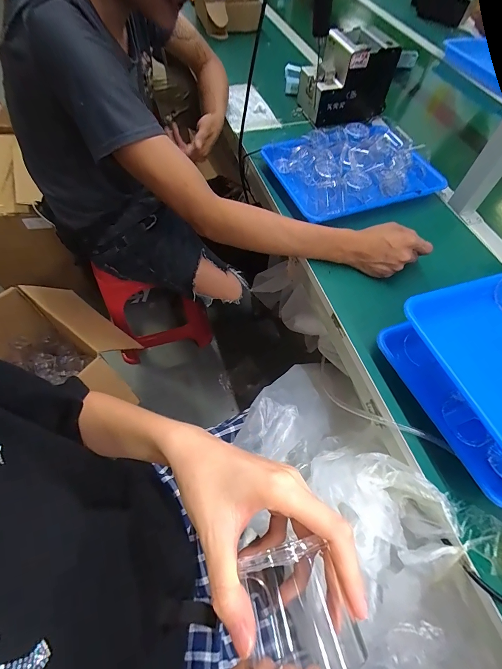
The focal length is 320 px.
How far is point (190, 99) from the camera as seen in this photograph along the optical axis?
4.197 ft

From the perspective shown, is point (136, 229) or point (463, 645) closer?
point (463, 645)

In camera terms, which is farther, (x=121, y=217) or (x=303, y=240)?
(x=121, y=217)

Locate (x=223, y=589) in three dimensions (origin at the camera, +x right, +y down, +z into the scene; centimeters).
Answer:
(-1.4, 13.4, 16.7)

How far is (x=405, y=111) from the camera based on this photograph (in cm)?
150.8

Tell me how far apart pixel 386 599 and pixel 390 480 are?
20.4 cm

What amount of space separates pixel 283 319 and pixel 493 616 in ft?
1.94

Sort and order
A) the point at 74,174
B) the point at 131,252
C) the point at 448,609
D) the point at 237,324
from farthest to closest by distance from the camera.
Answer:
the point at 237,324, the point at 131,252, the point at 74,174, the point at 448,609

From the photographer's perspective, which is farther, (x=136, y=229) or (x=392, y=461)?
(x=136, y=229)

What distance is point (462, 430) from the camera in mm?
398

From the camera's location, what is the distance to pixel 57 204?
0.70 metres

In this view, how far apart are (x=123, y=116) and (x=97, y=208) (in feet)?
0.82

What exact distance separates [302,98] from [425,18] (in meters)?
1.02

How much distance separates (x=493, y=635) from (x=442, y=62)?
5.223ft

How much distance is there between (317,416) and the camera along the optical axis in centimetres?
58.0

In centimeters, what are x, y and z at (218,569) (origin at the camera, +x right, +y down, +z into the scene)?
(-1.8, 12.9, 17.4)

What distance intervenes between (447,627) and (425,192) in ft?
2.35

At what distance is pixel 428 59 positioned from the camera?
4.450 ft

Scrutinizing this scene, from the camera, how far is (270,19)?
1.04 m

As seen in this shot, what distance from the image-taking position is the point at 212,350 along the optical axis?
1306 mm

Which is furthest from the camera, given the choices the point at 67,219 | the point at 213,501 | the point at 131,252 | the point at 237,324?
the point at 237,324

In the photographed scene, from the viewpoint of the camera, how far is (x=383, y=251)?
0.51 meters

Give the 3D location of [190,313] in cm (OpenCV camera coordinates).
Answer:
(-22.1, -7.6, 117.2)
